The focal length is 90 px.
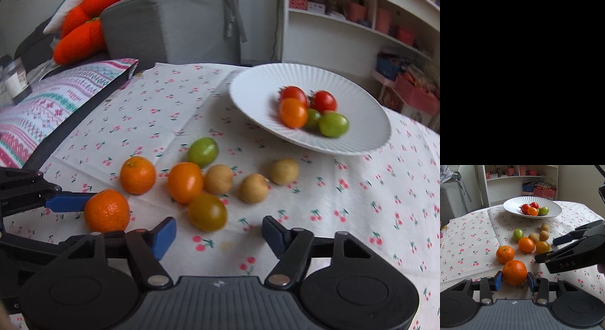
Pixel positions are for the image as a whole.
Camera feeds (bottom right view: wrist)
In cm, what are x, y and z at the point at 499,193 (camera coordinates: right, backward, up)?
(-30.8, -116.7, 78.0)

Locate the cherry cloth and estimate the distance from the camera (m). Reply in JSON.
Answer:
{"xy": [469, 236], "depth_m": 0.256}

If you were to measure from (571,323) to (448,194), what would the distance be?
486 mm

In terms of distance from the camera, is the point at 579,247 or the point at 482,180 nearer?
the point at 579,247

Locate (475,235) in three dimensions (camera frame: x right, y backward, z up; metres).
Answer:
(-0.139, -0.258, 0.038)

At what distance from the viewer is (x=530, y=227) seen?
0.283m

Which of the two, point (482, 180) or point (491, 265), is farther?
point (482, 180)

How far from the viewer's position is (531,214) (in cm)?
28.3

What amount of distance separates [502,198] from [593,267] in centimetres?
140.1

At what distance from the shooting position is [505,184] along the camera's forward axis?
3.635 ft

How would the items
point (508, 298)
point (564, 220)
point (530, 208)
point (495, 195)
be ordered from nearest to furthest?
point (508, 298), point (530, 208), point (564, 220), point (495, 195)

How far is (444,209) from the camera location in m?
0.278

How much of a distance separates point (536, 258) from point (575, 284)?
95 millimetres

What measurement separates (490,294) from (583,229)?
19.6 centimetres

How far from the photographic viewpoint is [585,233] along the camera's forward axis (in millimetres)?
132

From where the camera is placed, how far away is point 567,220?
329 millimetres

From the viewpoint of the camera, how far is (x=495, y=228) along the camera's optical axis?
0.275 m

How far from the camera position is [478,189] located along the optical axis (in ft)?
3.038
